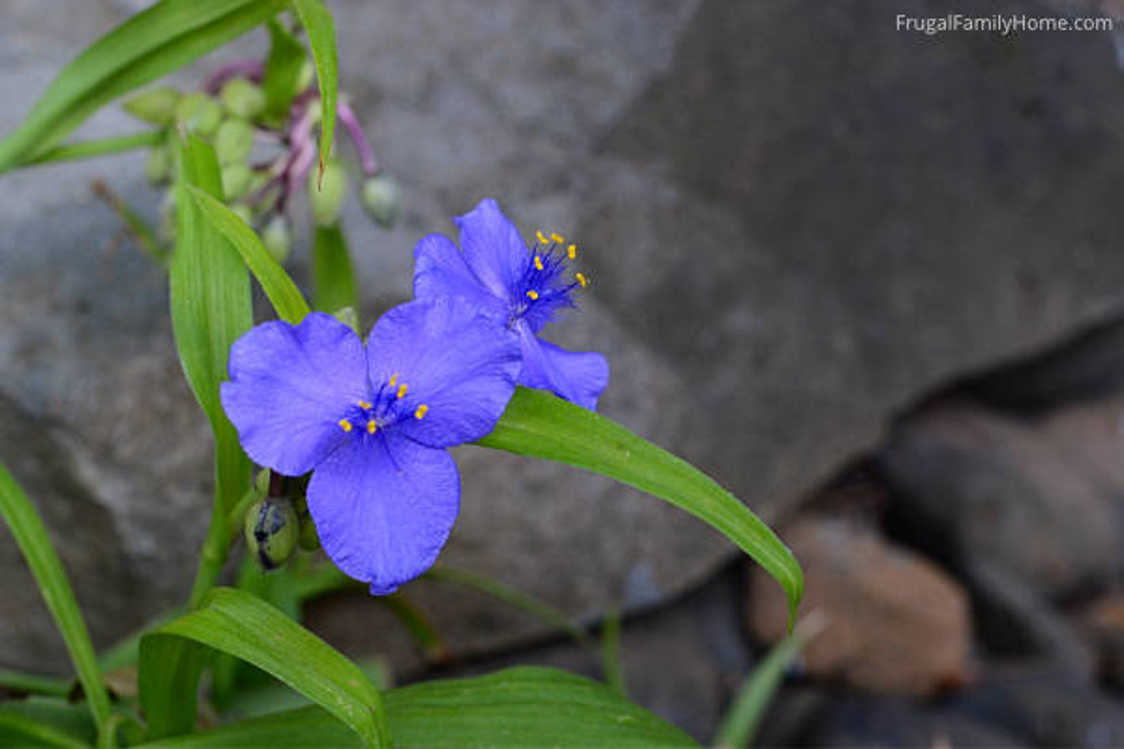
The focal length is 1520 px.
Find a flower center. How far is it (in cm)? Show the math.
Pixel: (546, 281)
Edges: (531, 324), (564, 238)
Apparent span = sqrt((564 - 531)^2 + (324 - 238)^2) = 92 px
Real span ≈ 2.0 cm
Distance from the camera = focal length * real span / apparent span = 1520 * 2.0 / 92 = 33.0 cm
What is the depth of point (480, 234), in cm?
31.8
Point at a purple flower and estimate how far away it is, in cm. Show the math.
Pixel: (373, 422)
Edges: (325, 549), (426, 302)
Apparent span = sqrt((426 - 325)^2 + (549 - 302)^2) = 267 px
Real span ≈ 5.1 cm
Distance from the camera = focal length * real span / apparent span = 1520 * 5.1 / 267 = 29.0 cm
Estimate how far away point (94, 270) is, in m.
0.470
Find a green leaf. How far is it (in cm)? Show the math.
Pixel: (210, 334)
Edges: (192, 135), (199, 600)
Apparent span = sqrt((199 - 192)^2 + (600 - 135)^2) = 465 px
Real span ≈ 10.0 cm
Distance from the camera = focal length * real span / apparent span = 1520 * 10.0 / 465 = 32.7 cm
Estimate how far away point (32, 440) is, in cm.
45.1
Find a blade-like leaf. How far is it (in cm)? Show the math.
Pixel: (639, 470)
Edges: (512, 403), (800, 572)
Apparent span = sqrt((800 - 512)^2 + (572 - 403)^2) = 334 px
Real span ≈ 6.6 cm
Distance from the camera = focal length * real span / apparent span = 1520 * 6.6 / 334 = 30.0 cm
